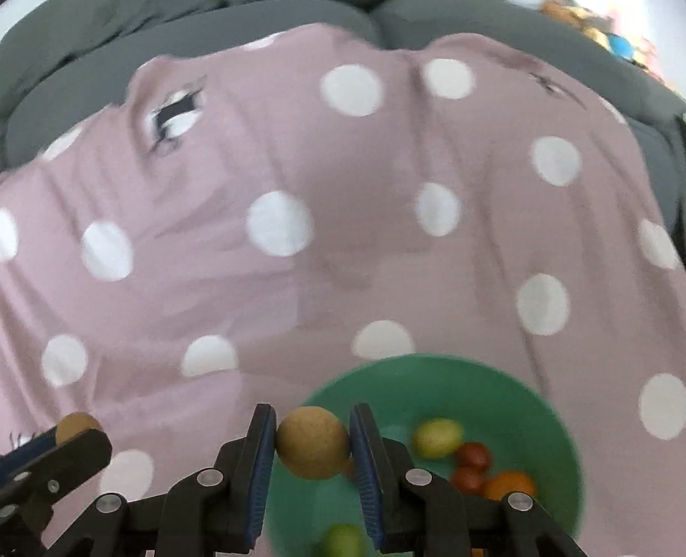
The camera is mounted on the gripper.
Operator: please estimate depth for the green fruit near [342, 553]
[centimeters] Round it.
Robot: Around 17 cm.
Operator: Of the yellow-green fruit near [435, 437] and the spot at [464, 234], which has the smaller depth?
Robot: The yellow-green fruit near [435, 437] is closer.
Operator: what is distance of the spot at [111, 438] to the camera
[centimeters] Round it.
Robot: Looks like 29 cm.
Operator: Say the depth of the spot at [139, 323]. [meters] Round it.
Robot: The camera is 0.35 m from the spot at [139, 323].
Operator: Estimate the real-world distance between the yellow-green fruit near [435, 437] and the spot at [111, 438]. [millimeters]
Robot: Close to 339 mm.
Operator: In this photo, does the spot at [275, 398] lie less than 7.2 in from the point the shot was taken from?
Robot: no
